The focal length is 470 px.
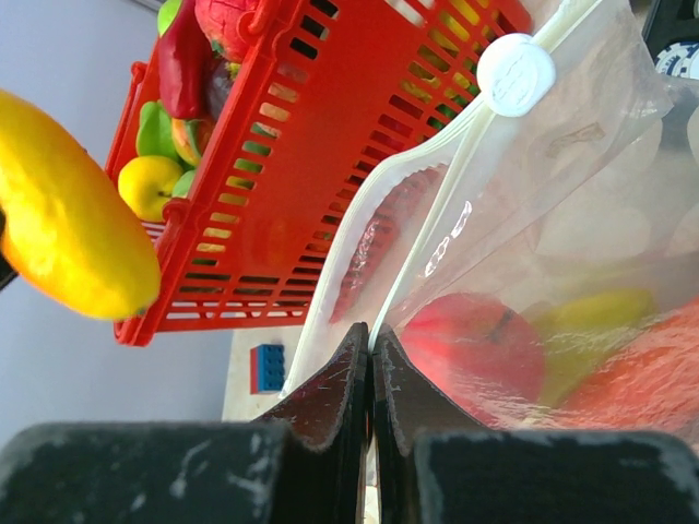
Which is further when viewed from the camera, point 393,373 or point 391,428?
point 393,373

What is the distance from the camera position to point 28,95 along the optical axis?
697mm

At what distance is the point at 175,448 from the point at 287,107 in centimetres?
34.5

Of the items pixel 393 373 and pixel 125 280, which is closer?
pixel 393 373

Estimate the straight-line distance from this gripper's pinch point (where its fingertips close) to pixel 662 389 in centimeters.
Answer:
14.8

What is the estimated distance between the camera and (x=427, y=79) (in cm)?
40.0

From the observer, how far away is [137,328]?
406 millimetres

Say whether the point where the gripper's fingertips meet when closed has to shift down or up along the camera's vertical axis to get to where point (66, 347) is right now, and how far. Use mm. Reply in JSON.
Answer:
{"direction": "down", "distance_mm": 103}

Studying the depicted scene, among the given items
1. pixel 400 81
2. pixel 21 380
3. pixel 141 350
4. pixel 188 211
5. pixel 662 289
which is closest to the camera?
pixel 662 289

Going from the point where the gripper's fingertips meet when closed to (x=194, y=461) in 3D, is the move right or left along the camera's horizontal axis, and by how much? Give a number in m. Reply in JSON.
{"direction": "left", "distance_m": 0.018}

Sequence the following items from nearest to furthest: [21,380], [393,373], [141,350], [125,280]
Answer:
[393,373], [125,280], [21,380], [141,350]

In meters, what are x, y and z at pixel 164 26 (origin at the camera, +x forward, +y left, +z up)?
(0.502, 0.191, 0.244)

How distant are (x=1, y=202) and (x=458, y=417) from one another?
21.8 centimetres

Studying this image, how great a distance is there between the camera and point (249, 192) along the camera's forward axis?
0.386 metres

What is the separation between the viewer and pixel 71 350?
71.5cm

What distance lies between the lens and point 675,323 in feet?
0.671

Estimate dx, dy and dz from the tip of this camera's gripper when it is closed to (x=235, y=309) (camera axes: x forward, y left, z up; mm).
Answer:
(316, 116, -24)

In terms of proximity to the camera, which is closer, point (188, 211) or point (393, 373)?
point (393, 373)

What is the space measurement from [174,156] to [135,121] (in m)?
0.083

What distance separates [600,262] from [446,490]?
0.660 ft

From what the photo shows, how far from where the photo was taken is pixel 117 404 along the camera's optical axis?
0.748 meters

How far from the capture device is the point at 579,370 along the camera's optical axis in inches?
7.98

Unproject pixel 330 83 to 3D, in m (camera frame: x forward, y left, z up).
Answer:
(0.357, 0.014, 0.134)

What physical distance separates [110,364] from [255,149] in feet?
1.754

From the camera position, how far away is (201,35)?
0.450 metres

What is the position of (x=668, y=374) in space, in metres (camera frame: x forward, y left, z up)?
(0.201, -0.144, -0.051)

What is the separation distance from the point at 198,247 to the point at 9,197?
7.64 inches
